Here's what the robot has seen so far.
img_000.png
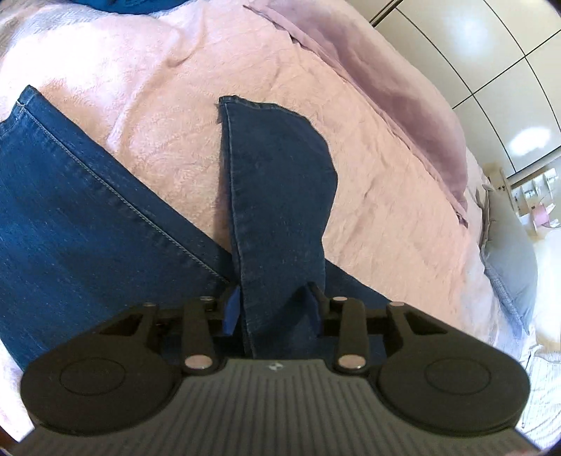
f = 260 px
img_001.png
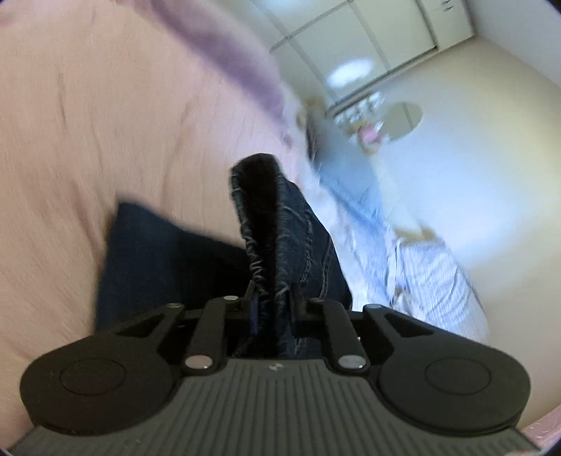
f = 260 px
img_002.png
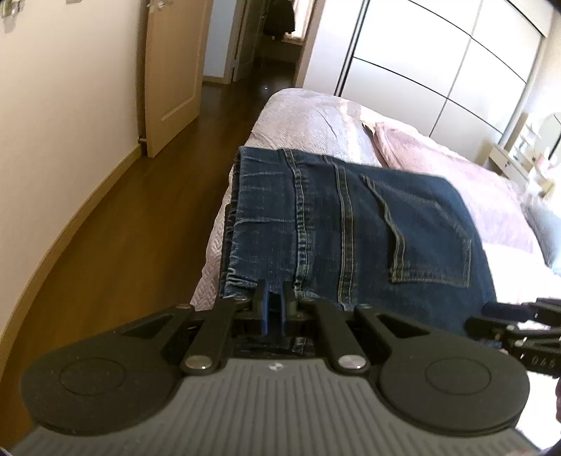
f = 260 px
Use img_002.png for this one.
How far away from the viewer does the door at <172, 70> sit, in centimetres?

126.5 centimetres from the camera.

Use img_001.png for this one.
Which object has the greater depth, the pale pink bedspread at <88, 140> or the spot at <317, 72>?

The spot at <317, 72> is more distant.

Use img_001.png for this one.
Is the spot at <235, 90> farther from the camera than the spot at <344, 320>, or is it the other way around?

the spot at <235, 90>

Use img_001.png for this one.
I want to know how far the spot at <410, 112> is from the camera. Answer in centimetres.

Looks like 177.1 centimetres.

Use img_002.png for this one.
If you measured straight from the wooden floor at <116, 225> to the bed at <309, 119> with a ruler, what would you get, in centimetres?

94.3 centimetres

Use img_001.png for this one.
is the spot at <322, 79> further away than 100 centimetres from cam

Yes.

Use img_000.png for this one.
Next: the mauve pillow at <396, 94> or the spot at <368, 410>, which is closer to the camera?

The spot at <368, 410> is closest.

